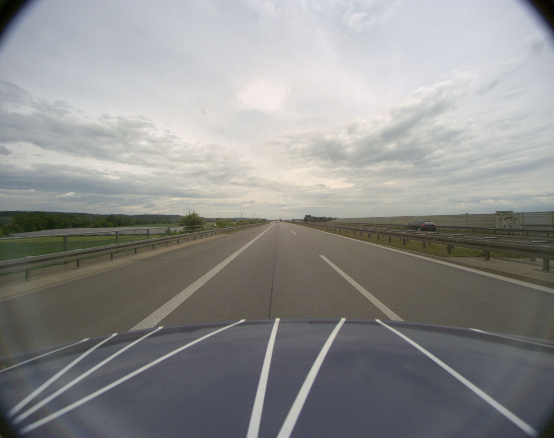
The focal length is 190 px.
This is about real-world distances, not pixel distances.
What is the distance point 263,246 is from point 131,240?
712cm

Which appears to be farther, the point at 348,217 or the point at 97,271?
the point at 348,217

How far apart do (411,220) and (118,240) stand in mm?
40084

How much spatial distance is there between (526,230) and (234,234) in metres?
27.8

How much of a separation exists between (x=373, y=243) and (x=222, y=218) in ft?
129

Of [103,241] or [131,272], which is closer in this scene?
[131,272]

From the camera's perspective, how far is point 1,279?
4.57m

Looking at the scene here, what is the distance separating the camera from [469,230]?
23866 millimetres

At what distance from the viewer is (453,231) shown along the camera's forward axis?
78.7 ft

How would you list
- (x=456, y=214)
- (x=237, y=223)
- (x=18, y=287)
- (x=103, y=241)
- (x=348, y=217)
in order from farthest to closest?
(x=348, y=217)
(x=237, y=223)
(x=456, y=214)
(x=103, y=241)
(x=18, y=287)

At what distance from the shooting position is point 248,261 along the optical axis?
7800 mm

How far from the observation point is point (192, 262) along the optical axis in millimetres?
8108

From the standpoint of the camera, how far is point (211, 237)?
63.7 feet

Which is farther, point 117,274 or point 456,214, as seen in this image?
point 456,214

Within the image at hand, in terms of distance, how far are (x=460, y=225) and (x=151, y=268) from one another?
110 ft

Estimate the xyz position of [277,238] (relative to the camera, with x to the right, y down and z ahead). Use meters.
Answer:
(-0.08, 1.52, 17.54)

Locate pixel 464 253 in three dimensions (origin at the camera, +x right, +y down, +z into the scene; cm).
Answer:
(736, 126, 767)

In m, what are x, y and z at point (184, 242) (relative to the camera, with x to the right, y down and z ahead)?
(-7.23, 1.65, 15.02)

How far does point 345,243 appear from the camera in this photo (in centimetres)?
1226

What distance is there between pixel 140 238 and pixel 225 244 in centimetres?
511

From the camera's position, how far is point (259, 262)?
766 centimetres

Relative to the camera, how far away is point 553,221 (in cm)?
1606

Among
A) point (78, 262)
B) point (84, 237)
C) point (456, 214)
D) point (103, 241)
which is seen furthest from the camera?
point (456, 214)
